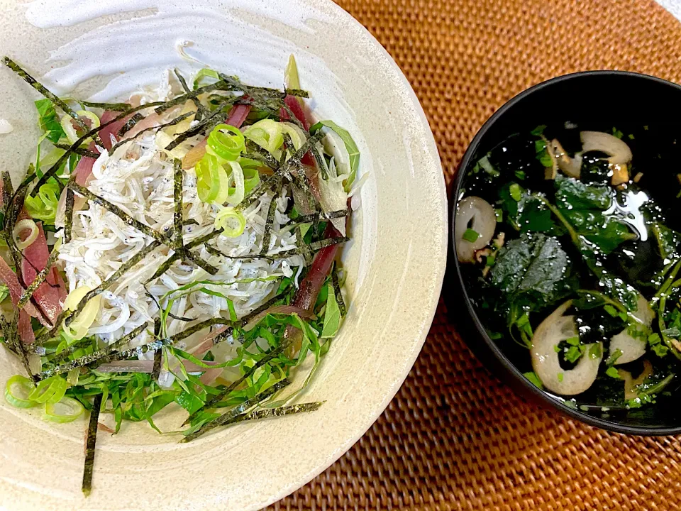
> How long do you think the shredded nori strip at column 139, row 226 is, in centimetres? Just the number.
5.0
